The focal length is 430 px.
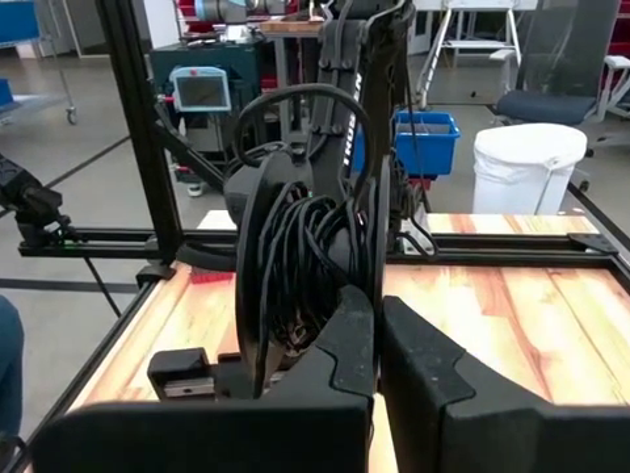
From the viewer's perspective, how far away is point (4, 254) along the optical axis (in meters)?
2.241

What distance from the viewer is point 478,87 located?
455.2 centimetres

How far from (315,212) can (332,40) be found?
0.328 m

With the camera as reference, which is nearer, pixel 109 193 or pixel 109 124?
pixel 109 193

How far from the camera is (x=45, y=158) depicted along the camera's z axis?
3361 millimetres

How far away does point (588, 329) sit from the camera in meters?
0.543

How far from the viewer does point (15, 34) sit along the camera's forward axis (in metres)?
3.591

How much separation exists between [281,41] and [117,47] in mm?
1860

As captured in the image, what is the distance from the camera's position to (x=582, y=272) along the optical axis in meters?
0.649

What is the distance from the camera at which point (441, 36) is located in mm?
4253

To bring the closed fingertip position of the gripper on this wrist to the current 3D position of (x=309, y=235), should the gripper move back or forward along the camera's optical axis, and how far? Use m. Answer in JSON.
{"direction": "forward", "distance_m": 0.020}

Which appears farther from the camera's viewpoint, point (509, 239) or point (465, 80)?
point (465, 80)

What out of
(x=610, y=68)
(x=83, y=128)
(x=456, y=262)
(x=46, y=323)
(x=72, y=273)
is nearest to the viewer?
(x=456, y=262)

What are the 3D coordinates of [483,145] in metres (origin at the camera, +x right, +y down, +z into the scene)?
(0.681, -0.368, 1.676)

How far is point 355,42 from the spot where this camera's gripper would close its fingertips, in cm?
35.9

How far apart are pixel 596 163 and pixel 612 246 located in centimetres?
283.6

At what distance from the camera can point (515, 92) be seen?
2557mm

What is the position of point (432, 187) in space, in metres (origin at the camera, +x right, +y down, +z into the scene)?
(0.724, -0.302, 2.578)

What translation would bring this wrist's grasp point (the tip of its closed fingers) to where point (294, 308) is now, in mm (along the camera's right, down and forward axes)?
(-22, 3, 20)

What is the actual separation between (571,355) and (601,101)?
2.581 meters

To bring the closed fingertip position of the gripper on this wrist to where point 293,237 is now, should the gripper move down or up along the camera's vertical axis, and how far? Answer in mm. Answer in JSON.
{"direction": "up", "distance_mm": 19}

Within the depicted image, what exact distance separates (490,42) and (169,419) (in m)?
5.138

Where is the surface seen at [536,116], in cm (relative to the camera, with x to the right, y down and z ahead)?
(124.8, -67.7, 232.3)

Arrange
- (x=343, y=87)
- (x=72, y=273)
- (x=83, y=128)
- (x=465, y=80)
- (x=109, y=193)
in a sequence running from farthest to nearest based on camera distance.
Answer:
(x=465, y=80)
(x=83, y=128)
(x=109, y=193)
(x=72, y=273)
(x=343, y=87)

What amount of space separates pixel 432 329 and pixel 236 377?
0.219m

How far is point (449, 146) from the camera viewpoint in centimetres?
196.4

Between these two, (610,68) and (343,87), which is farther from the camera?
(610,68)
